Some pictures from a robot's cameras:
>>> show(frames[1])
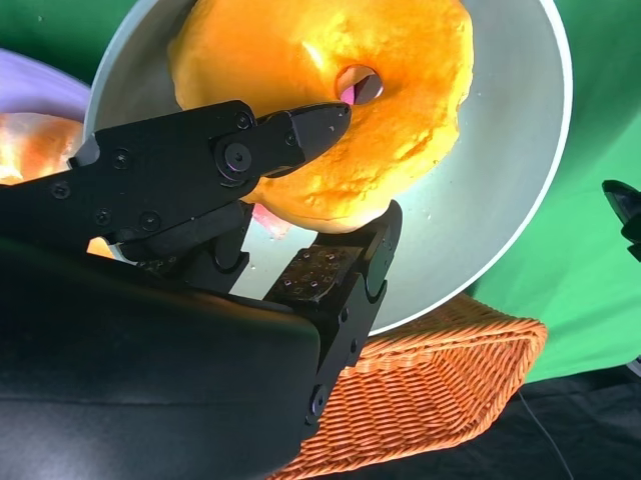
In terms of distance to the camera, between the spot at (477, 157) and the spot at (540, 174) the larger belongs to the spot at (477, 157).
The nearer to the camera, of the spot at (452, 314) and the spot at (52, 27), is the spot at (52, 27).
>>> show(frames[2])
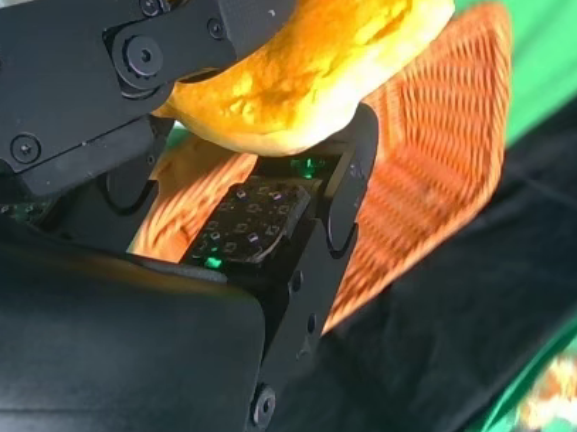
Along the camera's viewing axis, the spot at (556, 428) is 868 mm out.
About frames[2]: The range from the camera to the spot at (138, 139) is 106 mm.
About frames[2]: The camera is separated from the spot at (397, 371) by 855 mm.
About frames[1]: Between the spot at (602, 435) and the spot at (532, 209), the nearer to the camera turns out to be the spot at (532, 209).
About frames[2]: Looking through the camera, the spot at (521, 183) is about 999 mm away.
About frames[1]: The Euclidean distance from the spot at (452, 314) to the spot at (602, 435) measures 818 mm.
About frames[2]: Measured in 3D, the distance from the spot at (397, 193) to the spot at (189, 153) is 212 mm.
